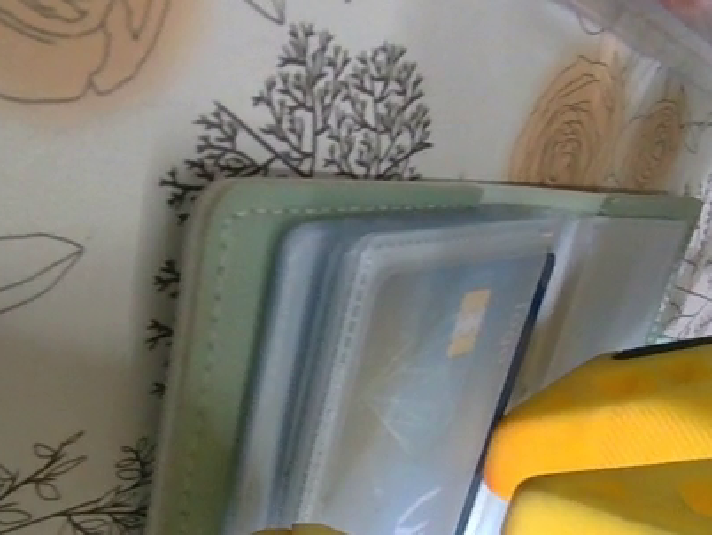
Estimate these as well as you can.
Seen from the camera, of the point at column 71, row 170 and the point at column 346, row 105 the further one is the point at column 346, row 105.
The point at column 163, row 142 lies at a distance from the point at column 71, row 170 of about 1 cm.
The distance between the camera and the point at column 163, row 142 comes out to 7 cm.
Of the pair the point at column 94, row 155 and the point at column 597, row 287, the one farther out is the point at column 597, row 287.
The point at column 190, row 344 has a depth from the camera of 8 cm.
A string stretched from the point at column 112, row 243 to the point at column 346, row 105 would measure 4 cm.
